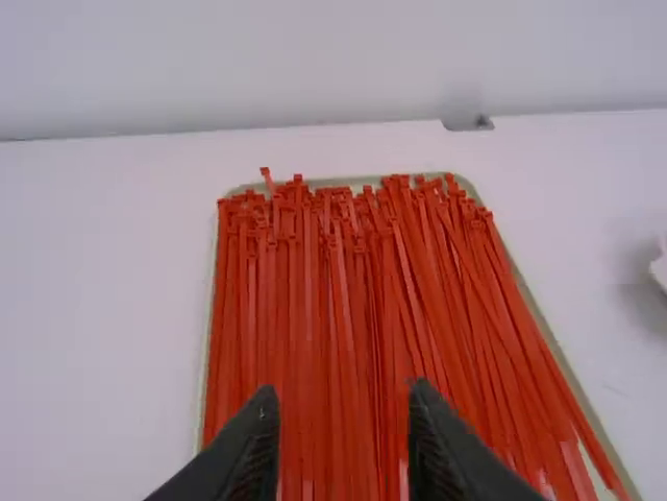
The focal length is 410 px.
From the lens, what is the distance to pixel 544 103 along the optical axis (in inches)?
22.39

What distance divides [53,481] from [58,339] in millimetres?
103

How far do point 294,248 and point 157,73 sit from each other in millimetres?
291

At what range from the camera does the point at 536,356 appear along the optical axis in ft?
0.983

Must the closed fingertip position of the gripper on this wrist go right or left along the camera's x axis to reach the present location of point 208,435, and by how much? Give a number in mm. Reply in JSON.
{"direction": "left", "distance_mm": 85}

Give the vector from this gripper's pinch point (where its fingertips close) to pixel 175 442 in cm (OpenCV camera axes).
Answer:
(-10.7, 8.5, 16.2)

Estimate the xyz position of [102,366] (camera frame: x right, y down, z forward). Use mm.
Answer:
(-172, 80, 289)

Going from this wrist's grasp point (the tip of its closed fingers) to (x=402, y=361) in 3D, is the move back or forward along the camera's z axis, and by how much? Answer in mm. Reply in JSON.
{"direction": "forward", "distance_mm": 197}

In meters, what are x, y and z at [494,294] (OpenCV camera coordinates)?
(0.125, 0.033, 0.335)

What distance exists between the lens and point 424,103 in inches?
21.30

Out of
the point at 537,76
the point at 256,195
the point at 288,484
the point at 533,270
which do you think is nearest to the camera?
the point at 288,484

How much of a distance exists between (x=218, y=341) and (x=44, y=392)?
0.118 metres

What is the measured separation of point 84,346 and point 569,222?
17.59 inches

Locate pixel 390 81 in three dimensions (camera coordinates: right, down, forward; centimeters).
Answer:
(6.0, -21.8, 51.3)

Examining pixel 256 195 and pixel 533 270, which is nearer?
pixel 533 270

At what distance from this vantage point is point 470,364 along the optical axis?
29.2 cm

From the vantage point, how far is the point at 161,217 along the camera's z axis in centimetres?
39.4

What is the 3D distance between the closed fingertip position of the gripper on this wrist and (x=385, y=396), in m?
0.193

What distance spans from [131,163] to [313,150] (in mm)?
205

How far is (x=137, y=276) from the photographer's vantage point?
0.345 metres

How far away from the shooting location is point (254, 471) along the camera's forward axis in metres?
0.071

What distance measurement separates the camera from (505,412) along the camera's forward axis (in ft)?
0.889

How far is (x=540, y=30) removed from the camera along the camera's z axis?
0.493 meters

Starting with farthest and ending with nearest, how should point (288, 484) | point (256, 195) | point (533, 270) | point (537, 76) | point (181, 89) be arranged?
1. point (537, 76)
2. point (181, 89)
3. point (256, 195)
4. point (533, 270)
5. point (288, 484)

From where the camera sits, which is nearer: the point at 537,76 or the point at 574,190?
the point at 574,190

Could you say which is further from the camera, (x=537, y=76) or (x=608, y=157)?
(x=537, y=76)

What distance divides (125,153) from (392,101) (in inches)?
13.14
